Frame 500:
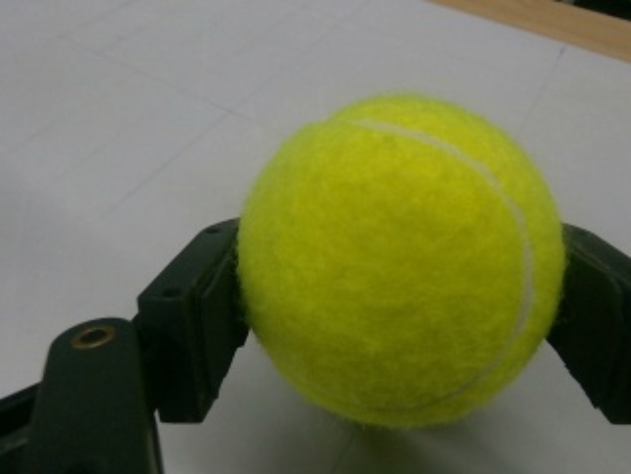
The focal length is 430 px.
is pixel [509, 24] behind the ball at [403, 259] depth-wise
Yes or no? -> yes
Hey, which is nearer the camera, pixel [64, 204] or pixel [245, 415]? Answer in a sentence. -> Of pixel [64, 204] and pixel [245, 415], the camera is closer to pixel [245, 415].
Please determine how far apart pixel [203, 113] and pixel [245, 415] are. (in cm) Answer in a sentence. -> distance from pixel [203, 113] to pixel [245, 415] is roughly 13.6 cm
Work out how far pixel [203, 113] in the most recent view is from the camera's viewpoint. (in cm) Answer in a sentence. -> Seen from the camera, pixel [203, 113] in the most recent view lies at a depth of 20.1 cm.
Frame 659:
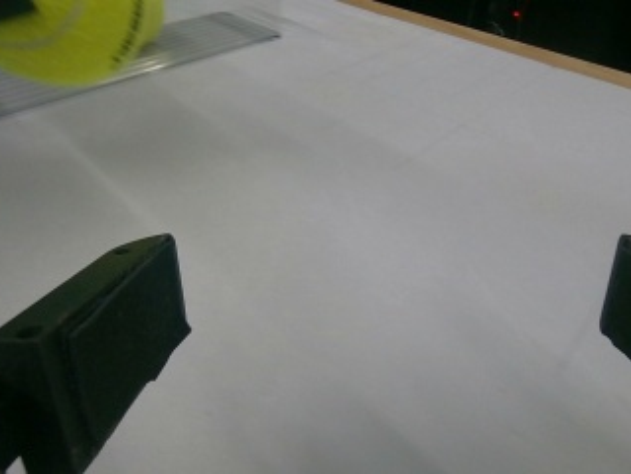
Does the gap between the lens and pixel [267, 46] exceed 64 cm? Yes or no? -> no
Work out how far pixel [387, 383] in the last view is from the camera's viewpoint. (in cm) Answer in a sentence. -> The camera's distance to pixel [387, 383] in the last view comes out to 14.2 cm.
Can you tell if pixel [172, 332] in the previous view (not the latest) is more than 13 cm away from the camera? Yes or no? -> no
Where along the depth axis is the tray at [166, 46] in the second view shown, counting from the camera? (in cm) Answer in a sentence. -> In camera coordinates, the tray at [166, 46] in the second view shown has a depth of 37.2 cm.
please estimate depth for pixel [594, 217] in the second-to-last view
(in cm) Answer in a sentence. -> The image puts pixel [594, 217] in the second-to-last view at a depth of 15.8 cm.
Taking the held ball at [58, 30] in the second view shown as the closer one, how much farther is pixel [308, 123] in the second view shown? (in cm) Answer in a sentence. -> Seen from the camera, pixel [308, 123] in the second view shown lies further off than the held ball at [58, 30] in the second view shown by about 12.3 cm.
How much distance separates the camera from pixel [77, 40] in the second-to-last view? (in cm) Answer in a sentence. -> The distance between the lens and pixel [77, 40] in the second-to-last view is 23.9 cm.
